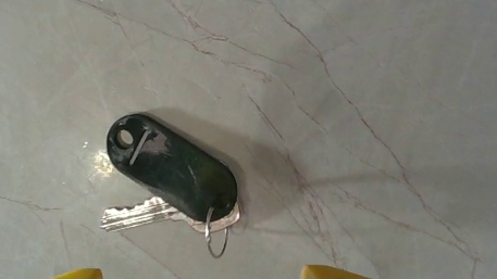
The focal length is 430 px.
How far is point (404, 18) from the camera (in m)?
0.117
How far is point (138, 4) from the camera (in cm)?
13.4
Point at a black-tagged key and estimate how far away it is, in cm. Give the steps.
Position in the image: (174, 167)
Endpoints: (116, 169), (238, 200)
Apparent size = √((238 - 116)² + (200 - 169)²) = 126 px
Real size ≈ 4.3 cm
Depth = focal length · real size / apparent size = 430 · 4.3 / 126 = 14.7 cm
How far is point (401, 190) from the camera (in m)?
0.128
